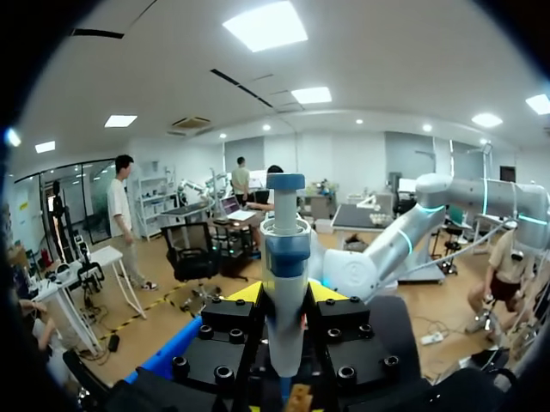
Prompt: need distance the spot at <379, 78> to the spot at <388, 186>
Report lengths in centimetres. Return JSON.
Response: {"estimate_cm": 347.5}

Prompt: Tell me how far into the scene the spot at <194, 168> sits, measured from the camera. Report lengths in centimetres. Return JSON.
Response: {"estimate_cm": 510.1}

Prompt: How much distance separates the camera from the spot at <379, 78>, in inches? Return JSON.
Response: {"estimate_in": 68.7}

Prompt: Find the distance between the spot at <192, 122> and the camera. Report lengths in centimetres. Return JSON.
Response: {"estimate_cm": 330.9}

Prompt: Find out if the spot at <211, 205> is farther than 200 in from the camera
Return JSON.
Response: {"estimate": false}

